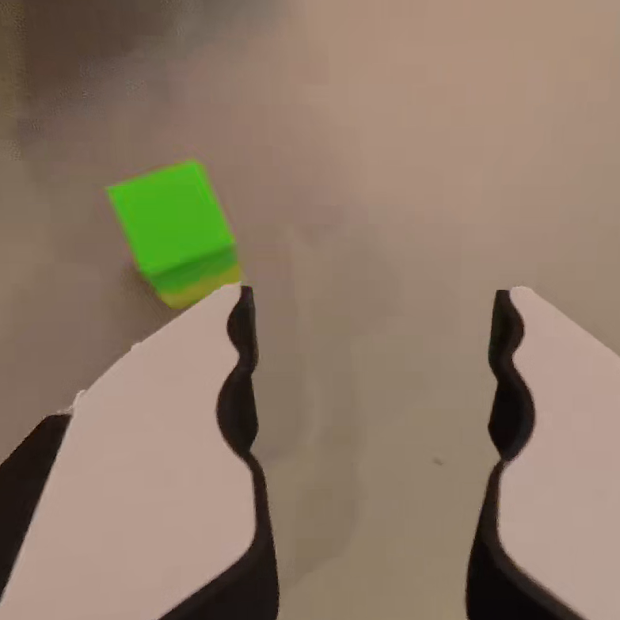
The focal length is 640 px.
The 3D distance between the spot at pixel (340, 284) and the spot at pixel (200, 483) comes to 15.4 cm.
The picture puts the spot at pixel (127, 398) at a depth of 9.6 cm.
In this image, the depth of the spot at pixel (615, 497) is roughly 7.4 cm.
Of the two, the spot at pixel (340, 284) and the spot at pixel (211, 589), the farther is the spot at pixel (340, 284).
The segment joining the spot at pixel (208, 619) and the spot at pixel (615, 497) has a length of 5.0 cm.
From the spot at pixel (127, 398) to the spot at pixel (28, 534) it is 2.5 cm.
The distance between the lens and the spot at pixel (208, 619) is 6.6 cm.
